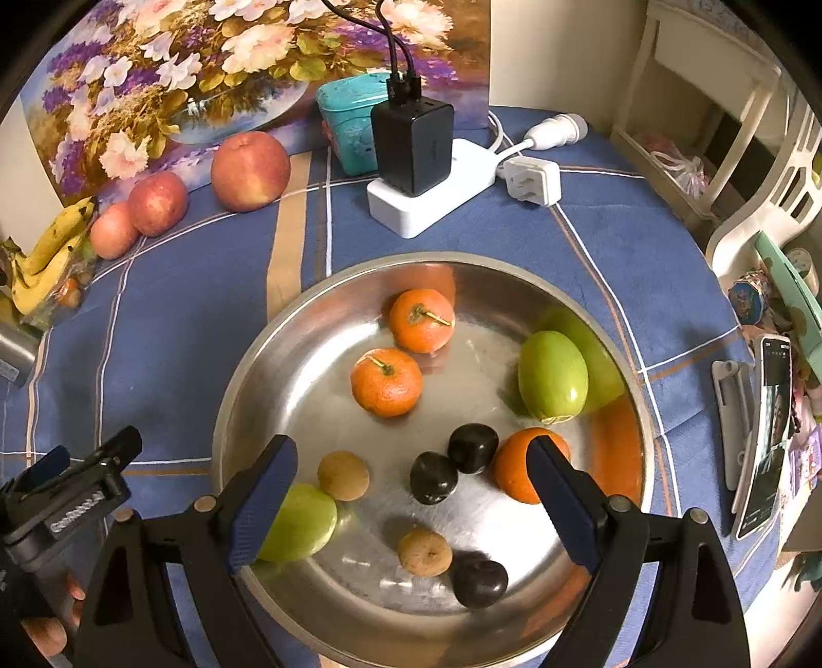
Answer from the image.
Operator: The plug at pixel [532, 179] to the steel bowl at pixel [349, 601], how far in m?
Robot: 0.315
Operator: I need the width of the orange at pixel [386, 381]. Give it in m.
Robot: 0.037
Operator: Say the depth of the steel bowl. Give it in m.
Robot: 0.129
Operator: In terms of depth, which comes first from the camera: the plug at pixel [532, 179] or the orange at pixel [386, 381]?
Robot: orange
